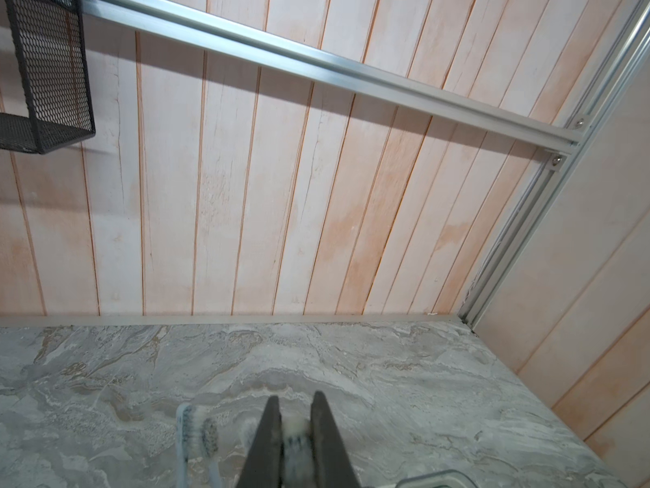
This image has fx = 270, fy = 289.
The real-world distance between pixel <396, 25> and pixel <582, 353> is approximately 572 mm.
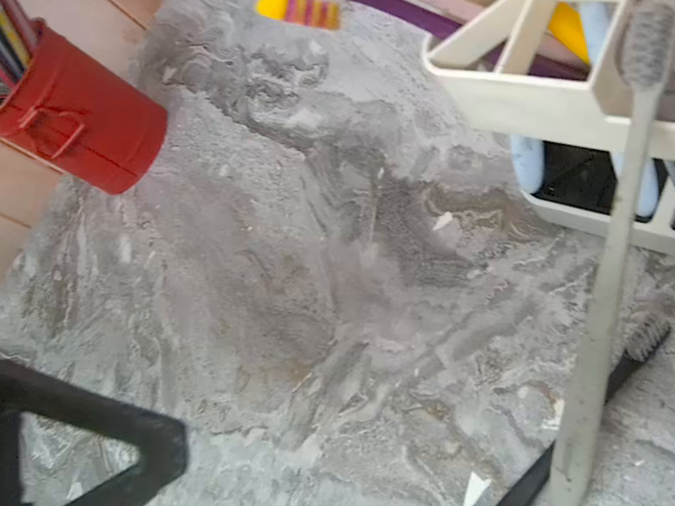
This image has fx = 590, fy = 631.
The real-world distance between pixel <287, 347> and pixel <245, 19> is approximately 331 mm.
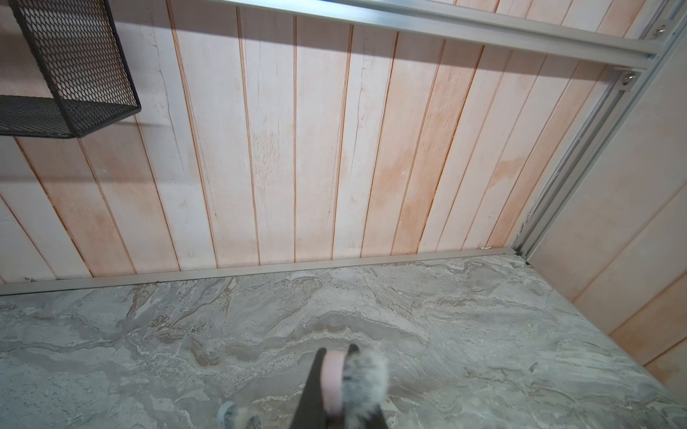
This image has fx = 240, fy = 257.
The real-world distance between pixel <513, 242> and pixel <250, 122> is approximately 623 mm.
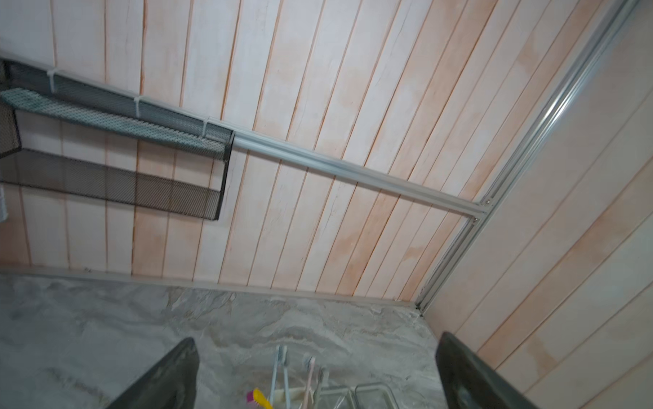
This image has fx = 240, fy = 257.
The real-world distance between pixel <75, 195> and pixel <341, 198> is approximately 567 mm.
